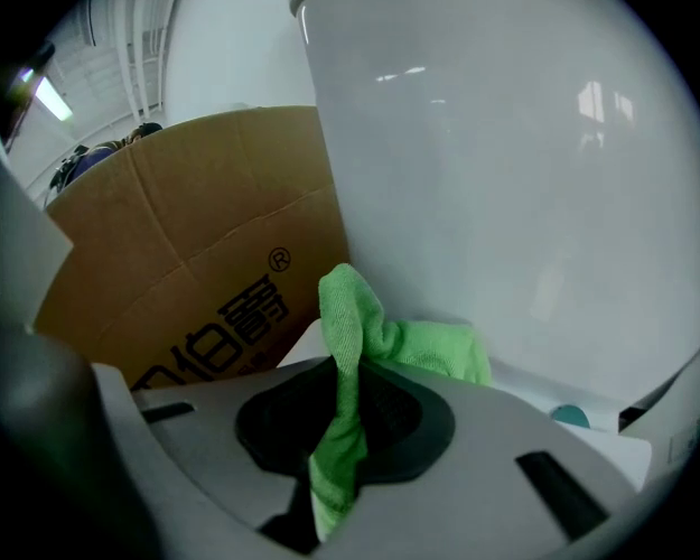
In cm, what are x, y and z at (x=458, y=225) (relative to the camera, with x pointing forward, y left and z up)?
(8.1, -6.0, 3.0)

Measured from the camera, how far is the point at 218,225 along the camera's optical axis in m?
0.15

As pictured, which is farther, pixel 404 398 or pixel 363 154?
pixel 363 154

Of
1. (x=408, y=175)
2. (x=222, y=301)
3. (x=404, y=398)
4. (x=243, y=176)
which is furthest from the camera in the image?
(x=222, y=301)

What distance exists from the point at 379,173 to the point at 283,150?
152 millimetres

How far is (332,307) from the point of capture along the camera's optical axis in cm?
10.4

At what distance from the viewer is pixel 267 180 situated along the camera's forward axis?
0.555 feet

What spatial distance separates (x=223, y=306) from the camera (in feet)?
0.58

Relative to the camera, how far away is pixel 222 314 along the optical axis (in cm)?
17.6

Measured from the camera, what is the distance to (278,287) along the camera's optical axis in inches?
9.05

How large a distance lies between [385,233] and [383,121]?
2.81 inches

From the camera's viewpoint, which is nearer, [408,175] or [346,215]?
[408,175]

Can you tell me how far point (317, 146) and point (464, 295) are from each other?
0.25m

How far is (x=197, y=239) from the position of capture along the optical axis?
0.13 m

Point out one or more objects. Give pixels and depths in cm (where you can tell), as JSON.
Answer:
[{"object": "tank wall", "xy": [497, 164]}, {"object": "cloth", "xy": [354, 332], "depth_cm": 10.1}]

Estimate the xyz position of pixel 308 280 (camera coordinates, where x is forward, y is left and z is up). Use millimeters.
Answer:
(267, 67, -1)

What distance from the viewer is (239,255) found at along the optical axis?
6.94 inches

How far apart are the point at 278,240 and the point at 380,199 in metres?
0.16
